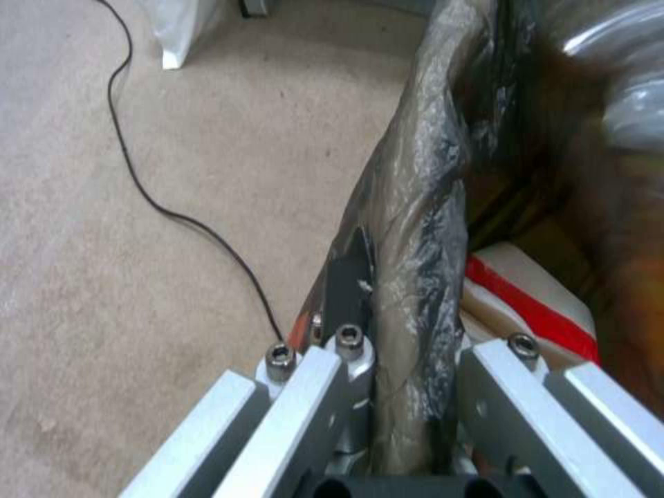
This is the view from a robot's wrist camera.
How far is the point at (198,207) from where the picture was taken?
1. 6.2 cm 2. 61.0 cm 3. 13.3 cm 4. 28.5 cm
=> 2
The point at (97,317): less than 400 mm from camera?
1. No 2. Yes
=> 1
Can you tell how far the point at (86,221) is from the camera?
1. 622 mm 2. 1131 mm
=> 1
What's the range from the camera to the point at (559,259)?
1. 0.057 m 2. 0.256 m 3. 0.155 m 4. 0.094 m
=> 2
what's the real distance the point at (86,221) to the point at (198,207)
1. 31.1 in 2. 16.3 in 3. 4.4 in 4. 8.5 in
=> 4
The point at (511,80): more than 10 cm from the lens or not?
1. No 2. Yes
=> 2
